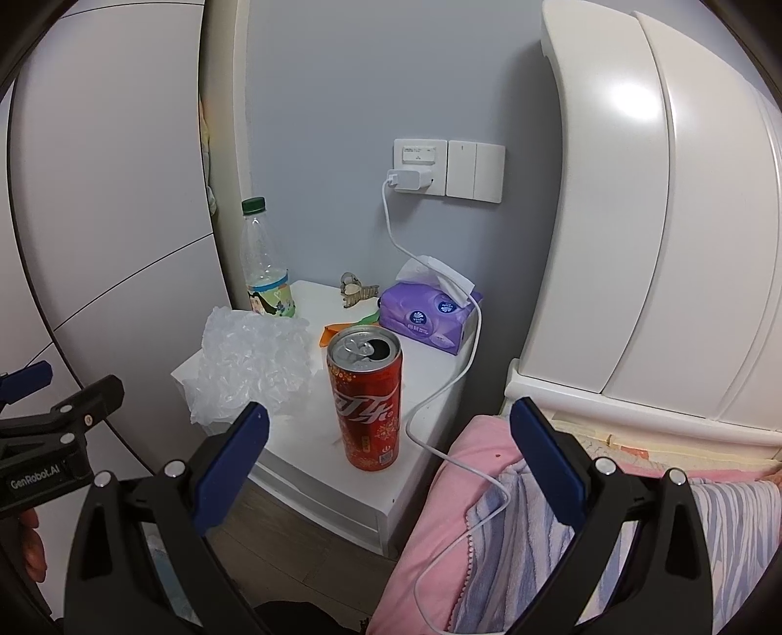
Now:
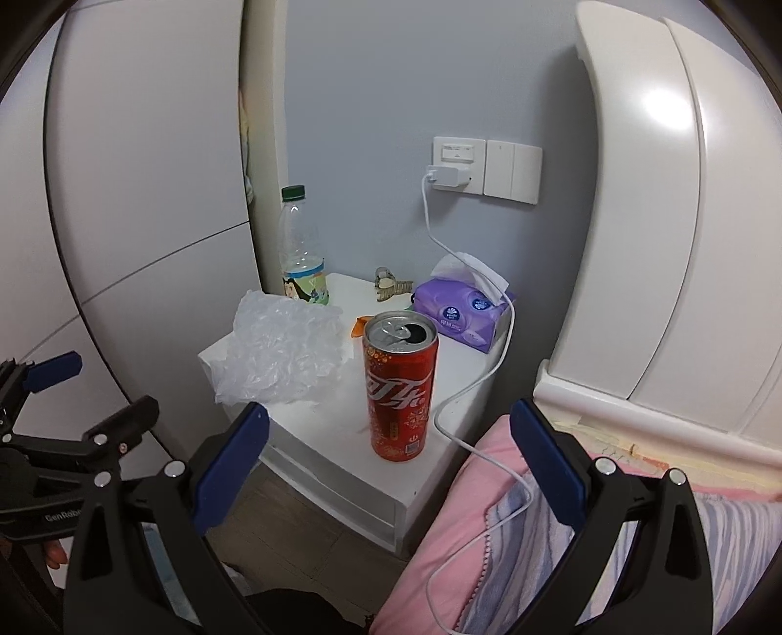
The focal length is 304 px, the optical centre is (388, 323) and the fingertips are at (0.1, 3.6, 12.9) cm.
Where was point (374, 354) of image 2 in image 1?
[338, 373]
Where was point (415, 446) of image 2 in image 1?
[388, 456]
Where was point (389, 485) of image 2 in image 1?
[367, 494]
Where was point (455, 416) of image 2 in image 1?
[427, 421]
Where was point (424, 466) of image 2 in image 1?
[400, 474]
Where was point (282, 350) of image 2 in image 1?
[251, 367]
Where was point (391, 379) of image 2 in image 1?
[358, 397]
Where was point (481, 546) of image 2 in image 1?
[464, 547]
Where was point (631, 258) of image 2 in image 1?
[598, 255]
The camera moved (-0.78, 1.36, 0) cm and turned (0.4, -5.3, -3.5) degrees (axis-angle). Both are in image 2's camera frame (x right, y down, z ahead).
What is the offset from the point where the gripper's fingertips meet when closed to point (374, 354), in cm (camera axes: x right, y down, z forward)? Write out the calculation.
In image 1: (338, 373)
Lens distortion: too large to triangulate
Estimated depth ≈ 21.1 cm
Right of the camera = (x − centre x) × depth / focal length = (374 − 388) × 21.1 / 304 = -1.0 cm
Down from the camera = (y − centre y) × depth / focal length = (354 − 323) × 21.1 / 304 = 2.2 cm
Offset = (right, down, depth) − fingertips = (-1.0, 2.2, 21.1) − (0.1, 3.6, 12.9) = (-1.1, -1.4, 8.2) cm
Between the fingers? no
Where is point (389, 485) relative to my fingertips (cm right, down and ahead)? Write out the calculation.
In image 1: (367, 494)
Lens distortion: too large to triangulate
Estimated depth ≈ 26.3 cm
Right of the camera ≈ 0.1 cm
Down from the camera ≈ 15.6 cm
Offset = (right, down, depth) − fingertips = (0.1, 15.6, 26.3) − (0.1, 3.6, 12.9) = (0.0, 12.0, 13.4) cm
Between the fingers? no
